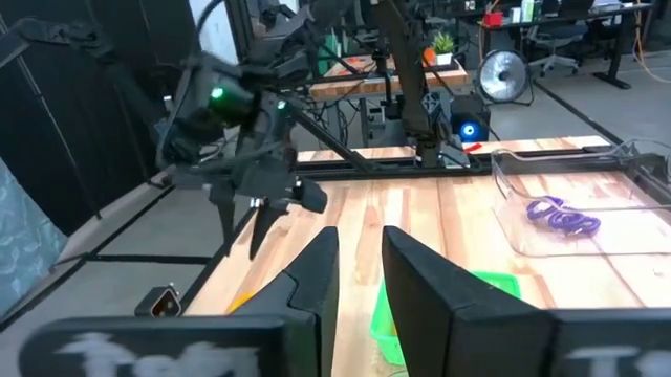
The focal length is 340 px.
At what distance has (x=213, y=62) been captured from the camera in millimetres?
355

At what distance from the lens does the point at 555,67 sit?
14.899ft

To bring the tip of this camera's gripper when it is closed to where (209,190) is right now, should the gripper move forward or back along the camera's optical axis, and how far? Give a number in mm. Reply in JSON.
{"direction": "forward", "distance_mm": 275}

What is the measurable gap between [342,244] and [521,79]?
3645 mm

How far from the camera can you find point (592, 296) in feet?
1.369

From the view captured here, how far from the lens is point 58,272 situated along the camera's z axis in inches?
82.41

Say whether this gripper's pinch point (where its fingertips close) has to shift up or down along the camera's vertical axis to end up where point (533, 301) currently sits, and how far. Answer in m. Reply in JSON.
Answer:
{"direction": "down", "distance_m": 0.126}

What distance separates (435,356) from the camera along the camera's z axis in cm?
6.8

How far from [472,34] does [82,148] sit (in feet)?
13.702

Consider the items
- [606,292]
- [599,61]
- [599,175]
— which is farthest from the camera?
[599,61]

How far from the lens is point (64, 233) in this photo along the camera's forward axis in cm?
233.9

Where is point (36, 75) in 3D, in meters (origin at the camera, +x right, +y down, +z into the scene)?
(-1.906, -0.705, 2.159)

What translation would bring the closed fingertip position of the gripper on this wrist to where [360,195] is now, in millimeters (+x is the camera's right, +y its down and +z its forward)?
(45, 1, 612)

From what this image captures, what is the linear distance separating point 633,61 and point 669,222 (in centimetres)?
536.7

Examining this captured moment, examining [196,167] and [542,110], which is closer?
[196,167]

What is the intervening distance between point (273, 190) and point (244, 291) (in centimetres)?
20.5

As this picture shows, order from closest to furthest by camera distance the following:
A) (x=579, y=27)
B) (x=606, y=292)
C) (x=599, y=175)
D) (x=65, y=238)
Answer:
(x=606, y=292), (x=599, y=175), (x=65, y=238), (x=579, y=27)

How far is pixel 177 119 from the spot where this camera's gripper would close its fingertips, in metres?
0.317

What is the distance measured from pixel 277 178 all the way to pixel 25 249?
238.1cm

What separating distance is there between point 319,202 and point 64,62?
2.783 metres

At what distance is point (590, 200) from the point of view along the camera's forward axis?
0.591 meters

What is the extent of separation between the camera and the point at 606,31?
4042 mm

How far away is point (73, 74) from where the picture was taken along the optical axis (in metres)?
2.394

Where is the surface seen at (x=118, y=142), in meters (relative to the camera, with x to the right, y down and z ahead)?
(-1.769, -0.354, 2.784)

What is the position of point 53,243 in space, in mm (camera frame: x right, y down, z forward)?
(-1782, 367, 2147)

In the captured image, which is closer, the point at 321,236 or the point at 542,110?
the point at 321,236

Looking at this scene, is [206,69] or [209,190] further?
[209,190]
